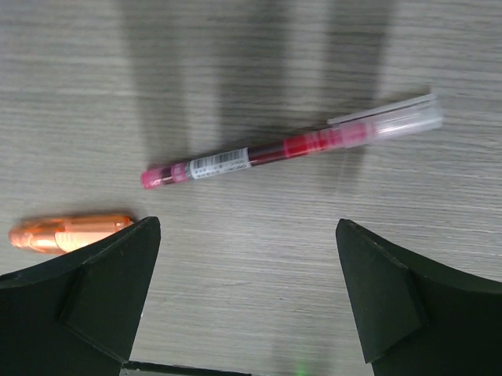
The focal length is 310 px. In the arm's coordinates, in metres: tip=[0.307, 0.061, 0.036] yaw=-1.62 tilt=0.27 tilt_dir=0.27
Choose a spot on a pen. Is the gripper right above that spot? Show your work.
Pen: at (416, 115)
Spot straight below the gripper: (250, 195)
Error right in the image ≈ 0.071 m
Error up in the image ≈ 0.053 m
Image right, in the arm's axes = (cos(yaw), sin(yaw)) = (cos(-1.62), sin(-1.62)) = (-0.049, -0.999)
Image up, in the arm's axes = (-sin(yaw), cos(yaw)) = (0.999, -0.049)
Move = error right * image right + error up * image up = 0.071 * (-0.049, -0.999) + 0.053 * (0.999, -0.049) = (0.049, -0.074) m
Goal = tip + move = (0.307, 0.061) + (0.049, -0.074) = (0.356, -0.013) m
Length of the move = sqrt(0.049^2 + (-0.074)^2) = 0.089 m
Lined up (within 0.02 m)? 0.089 >= 0.02, so no
